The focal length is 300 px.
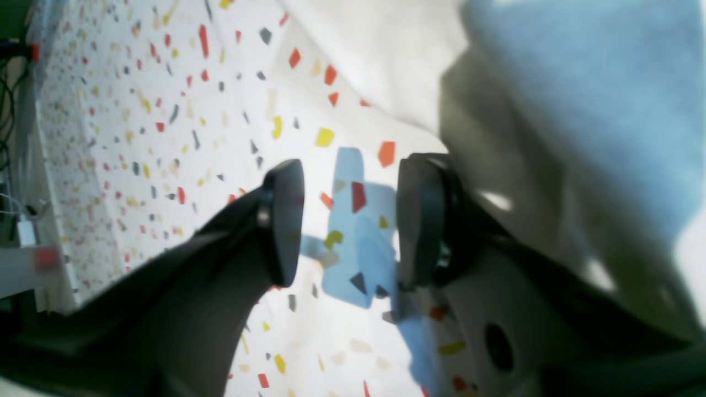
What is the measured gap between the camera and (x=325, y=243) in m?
0.149

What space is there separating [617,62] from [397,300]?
0.107 metres

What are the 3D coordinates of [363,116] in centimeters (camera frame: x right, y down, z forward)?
(0.2, -3.6, 12.6)

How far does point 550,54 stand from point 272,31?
128 mm

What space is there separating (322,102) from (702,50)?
0.121 metres

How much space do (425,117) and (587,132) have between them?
0.162 feet

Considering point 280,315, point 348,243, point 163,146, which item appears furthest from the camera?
point 163,146

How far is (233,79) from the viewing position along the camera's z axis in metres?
0.176

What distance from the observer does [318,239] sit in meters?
0.151

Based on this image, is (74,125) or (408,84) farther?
(74,125)

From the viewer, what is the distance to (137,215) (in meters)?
0.286

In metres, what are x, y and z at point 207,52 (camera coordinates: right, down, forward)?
(-0.096, -0.095, 0.189)

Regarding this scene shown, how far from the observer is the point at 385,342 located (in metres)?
0.134

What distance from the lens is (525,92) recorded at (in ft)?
0.292

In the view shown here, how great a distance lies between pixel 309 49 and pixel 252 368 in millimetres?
199

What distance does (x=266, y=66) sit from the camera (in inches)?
6.23

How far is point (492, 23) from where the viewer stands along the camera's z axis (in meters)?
0.093

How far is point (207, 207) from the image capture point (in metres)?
0.211

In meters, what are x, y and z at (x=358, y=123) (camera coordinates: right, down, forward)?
(0.000, -0.034, 0.128)

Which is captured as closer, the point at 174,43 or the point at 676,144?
the point at 676,144

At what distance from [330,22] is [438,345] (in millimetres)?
144

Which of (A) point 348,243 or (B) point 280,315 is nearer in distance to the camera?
(A) point 348,243

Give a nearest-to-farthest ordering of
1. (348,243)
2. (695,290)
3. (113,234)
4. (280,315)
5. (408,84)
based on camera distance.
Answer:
1. (695,290)
2. (408,84)
3. (348,243)
4. (280,315)
5. (113,234)
